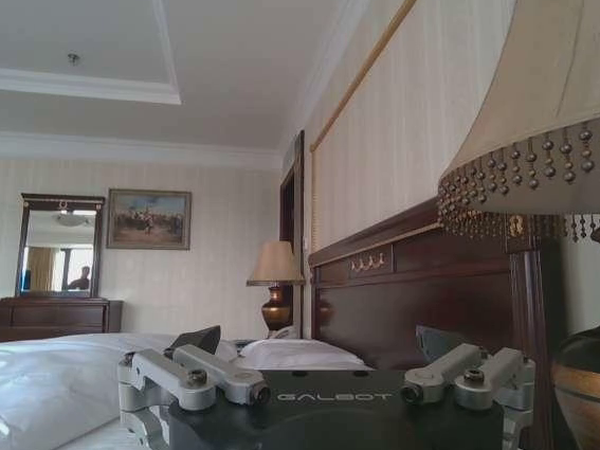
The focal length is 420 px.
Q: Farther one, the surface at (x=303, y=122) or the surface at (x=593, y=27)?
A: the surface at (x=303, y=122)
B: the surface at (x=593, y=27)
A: A
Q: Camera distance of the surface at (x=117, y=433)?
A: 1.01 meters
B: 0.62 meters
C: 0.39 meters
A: A
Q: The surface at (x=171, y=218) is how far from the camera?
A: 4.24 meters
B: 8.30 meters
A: A
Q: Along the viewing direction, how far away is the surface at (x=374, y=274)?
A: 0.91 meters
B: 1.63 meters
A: B
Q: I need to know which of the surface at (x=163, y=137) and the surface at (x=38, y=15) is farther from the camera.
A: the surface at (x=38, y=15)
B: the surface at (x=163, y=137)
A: B
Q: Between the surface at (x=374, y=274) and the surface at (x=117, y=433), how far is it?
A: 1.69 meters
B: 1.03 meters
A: B
